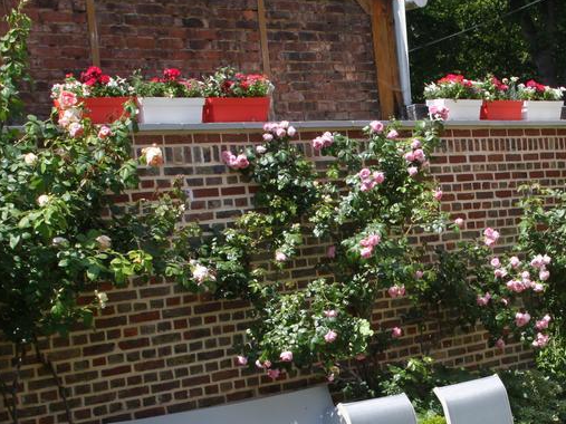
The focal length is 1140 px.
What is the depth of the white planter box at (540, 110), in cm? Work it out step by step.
Opposite edges: (523, 110), (562, 110)
Real size ≈ 32.8 cm
Apparent size = 562 - 523 = 39 px
Distance = focal length * real size / apparent size = 1140 * 32.8 / 39 = 958.8 cm
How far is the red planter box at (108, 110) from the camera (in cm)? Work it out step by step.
Opposite edges: (83, 101), (133, 100)
Real size ≈ 31.5 cm
Apparent size = sqrt((133 - 83)^2 + (101 - 100)^2) = 50 px
Distance = focal length * real size / apparent size = 1140 * 31.5 / 50 = 718.2 cm
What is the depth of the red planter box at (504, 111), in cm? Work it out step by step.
Opposite edges: (481, 110), (523, 111)
Real size ≈ 33.7 cm
Apparent size = sqrt((523 - 481)^2 + (111 - 110)^2) = 42 px
Distance = focal length * real size / apparent size = 1140 * 33.7 / 42 = 914.7 cm
